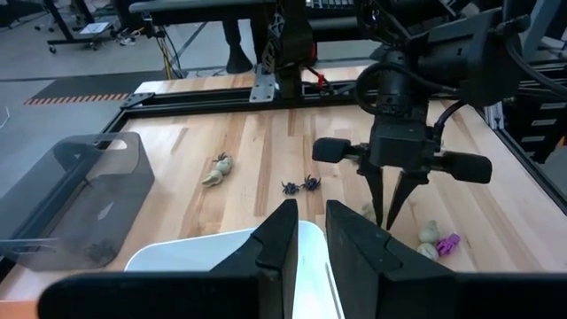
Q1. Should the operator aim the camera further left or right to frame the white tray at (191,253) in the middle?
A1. Left.

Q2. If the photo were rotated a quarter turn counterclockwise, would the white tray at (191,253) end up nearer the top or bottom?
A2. Bottom.

